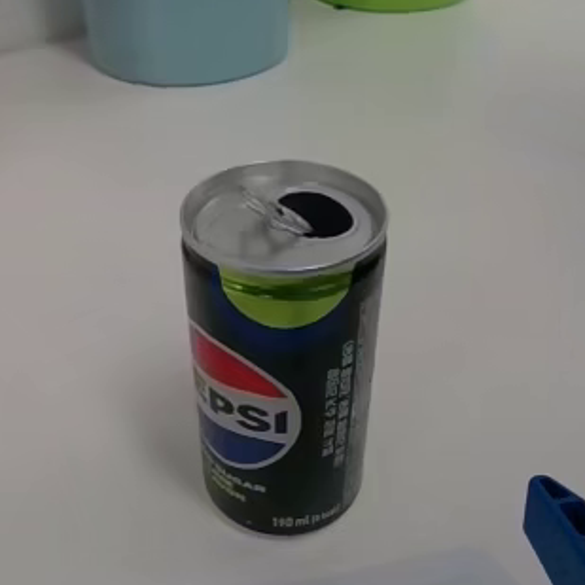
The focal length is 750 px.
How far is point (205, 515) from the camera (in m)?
0.236
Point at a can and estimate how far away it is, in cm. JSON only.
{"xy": [284, 288], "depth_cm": 17.0}
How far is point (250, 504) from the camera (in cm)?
22.1
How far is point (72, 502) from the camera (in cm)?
24.2
